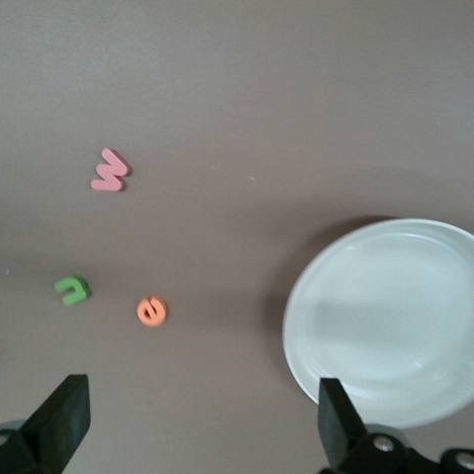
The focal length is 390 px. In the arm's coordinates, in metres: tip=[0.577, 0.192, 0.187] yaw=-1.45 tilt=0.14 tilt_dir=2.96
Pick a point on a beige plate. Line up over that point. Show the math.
Beige plate: at (403, 319)
Going straight down, the gripper lands at: (227, 259)
Offset right in the picture ≈ 0.159 m
Offset up in the picture ≈ -0.058 m
Picture right, in the arm's axes = (cos(yaw), sin(yaw)) = (cos(-1.45), sin(-1.45)) = (0.121, -0.993)
Picture up, in the arm's axes = (-sin(yaw), cos(yaw)) = (0.993, 0.121)
Move = offset right × picture right + offset up × picture up = 0.159 × (0.121, -0.993) + (-0.058) × (0.993, 0.121) = (-0.038, -0.165) m
Target = tip + move = (0.577, 0.192) + (-0.038, -0.165) = (0.539, 0.027) m
Length of the move = √((-0.038)² + (-0.165)²) = 0.169 m
Lined up before moving (within 0.02 m)? 0.169 ≥ 0.02, so no
